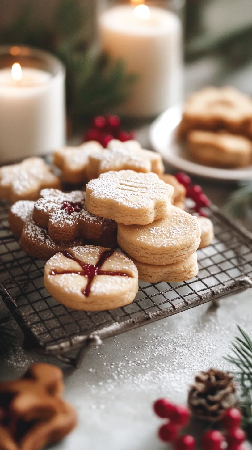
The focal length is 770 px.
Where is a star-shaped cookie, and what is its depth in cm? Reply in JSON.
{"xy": [128, 197], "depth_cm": 51.4}
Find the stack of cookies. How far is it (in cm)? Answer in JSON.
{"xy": [147, 224], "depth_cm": 51.5}
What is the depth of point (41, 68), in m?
0.697
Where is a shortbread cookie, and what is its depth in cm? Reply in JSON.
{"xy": [91, 279], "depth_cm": 48.6}
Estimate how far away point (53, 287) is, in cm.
48.1
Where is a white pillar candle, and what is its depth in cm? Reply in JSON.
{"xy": [146, 55], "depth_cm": 75.4}
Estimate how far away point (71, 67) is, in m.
0.737
